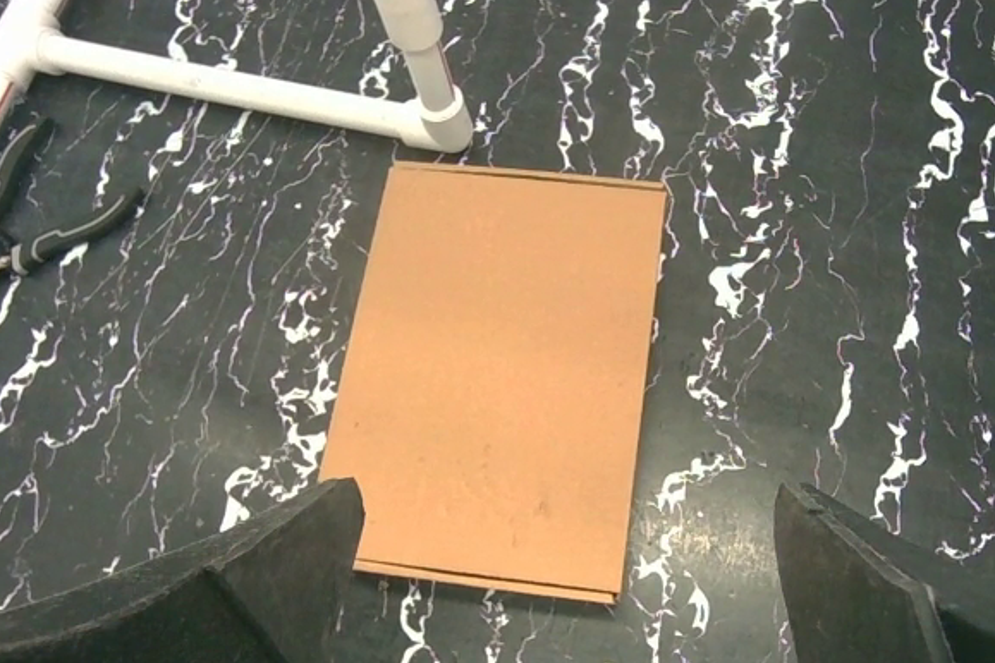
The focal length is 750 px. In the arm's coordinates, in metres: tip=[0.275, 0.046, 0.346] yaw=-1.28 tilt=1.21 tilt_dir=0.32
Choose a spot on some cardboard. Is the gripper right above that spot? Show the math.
Cardboard: pixel (485, 418)
Going straight down, the gripper lands at: (616, 604)
Gap right in the image: about -0.075 m
Gap up in the image: about 0.106 m
Image right, in the arm's axes = (cos(yaw), sin(yaw)) = (cos(-1.28), sin(-1.28)) = (0.287, -0.958)
Image up, in the arm's axes = (-sin(yaw), cos(yaw)) = (0.958, 0.287)
Move = gap right * image right + gap up * image up = -0.075 * (0.287, -0.958) + 0.106 * (0.958, 0.287) = (0.080, 0.102) m
New position = tip + move = (0.275, 0.046) + (0.080, 0.102) = (0.355, 0.148) m
Length of the move = sqrt(0.080^2 + 0.102^2) = 0.130 m
Lined up (within 0.02 m)? 0.130 >= 0.02, so no
